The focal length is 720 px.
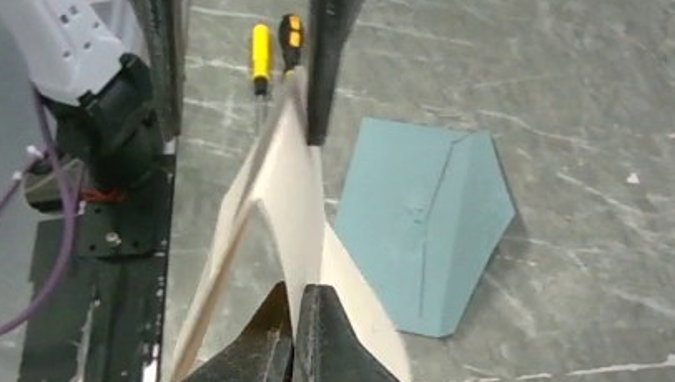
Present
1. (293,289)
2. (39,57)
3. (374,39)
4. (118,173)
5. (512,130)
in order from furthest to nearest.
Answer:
(374,39) > (512,130) > (118,173) > (39,57) > (293,289)

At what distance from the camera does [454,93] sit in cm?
74.8

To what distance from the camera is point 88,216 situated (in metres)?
0.678

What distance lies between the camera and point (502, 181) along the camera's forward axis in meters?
0.682

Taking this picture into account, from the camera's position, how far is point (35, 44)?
536 mm

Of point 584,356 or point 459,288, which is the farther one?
point 459,288

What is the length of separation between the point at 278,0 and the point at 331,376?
0.797 meters

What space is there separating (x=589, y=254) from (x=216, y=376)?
58.8 cm

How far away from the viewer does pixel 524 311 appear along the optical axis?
60.6cm

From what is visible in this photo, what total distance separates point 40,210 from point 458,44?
1.521 feet

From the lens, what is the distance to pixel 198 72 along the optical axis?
2.594 feet

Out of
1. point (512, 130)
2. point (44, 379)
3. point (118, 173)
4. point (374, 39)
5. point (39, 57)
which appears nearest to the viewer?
point (39, 57)

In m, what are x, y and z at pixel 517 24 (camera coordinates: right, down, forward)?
(0.198, -0.183, 0.800)

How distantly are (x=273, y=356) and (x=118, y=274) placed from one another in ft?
1.913

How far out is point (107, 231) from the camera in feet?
2.190

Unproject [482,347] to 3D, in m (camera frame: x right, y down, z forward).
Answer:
(0.119, 0.129, 0.590)

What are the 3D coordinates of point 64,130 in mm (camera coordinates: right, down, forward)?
(-229, -50, 601)

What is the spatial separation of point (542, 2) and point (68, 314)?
59.6 centimetres

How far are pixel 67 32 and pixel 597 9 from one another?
1.853ft

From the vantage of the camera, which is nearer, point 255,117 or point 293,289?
point 293,289

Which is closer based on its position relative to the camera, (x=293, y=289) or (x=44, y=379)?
(x=293, y=289)

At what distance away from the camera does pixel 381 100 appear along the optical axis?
0.749 meters

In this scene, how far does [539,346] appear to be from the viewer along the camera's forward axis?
0.587m
